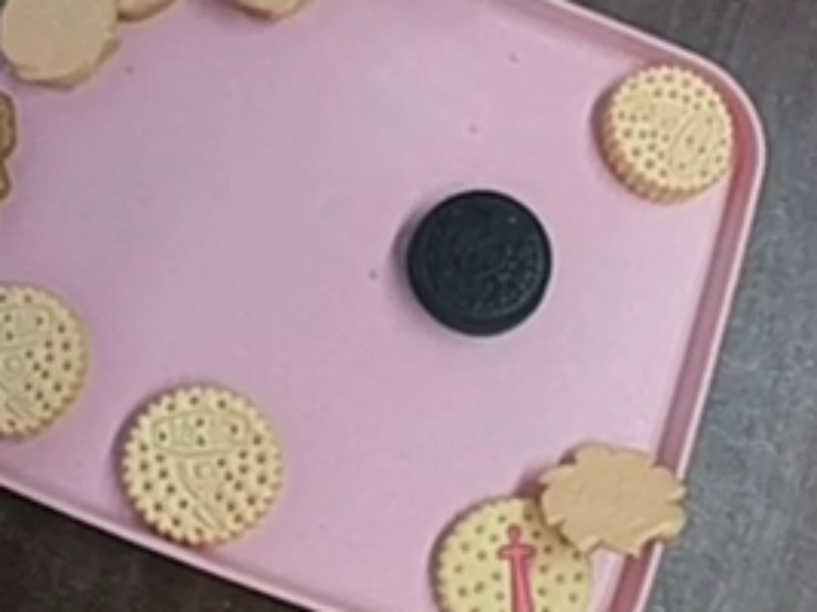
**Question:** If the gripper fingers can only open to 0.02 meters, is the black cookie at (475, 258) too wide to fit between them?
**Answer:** Yes.

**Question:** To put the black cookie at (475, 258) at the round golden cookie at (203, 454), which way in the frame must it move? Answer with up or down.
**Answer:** Down.

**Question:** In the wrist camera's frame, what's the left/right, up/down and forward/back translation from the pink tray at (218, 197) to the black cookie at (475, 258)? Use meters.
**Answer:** Right by 0.083 meters / down by 0.020 meters / back by 0.001 meters.

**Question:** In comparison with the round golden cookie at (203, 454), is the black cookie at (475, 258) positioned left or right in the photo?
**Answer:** Right.

